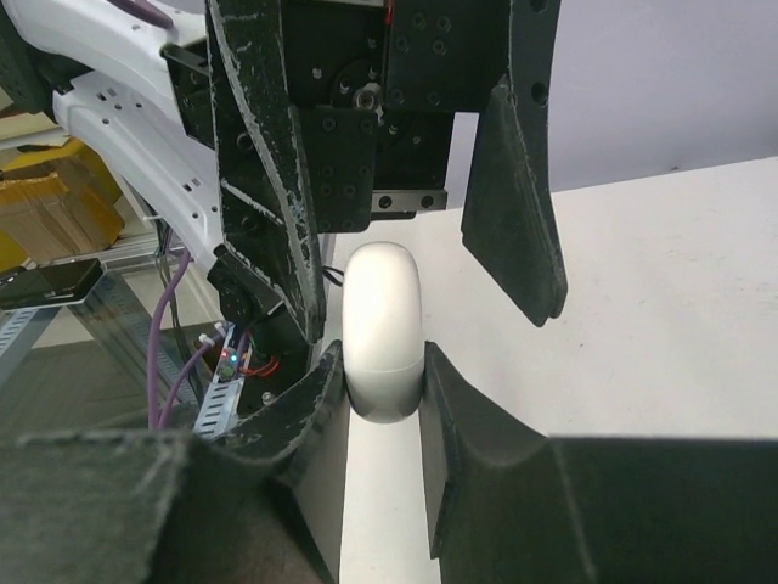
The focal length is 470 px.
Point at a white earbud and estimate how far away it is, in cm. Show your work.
Location: (382, 288)
Edges: (383, 242), (383, 422)
Apparent size = 422 - 242 = 180 px
Physical size: about 4.6 cm
Distance from the camera = focal length * physical size / apparent size = 470 * 4.6 / 180 = 12.0 cm
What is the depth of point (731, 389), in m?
0.401
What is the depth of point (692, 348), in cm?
43.8
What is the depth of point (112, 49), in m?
0.317
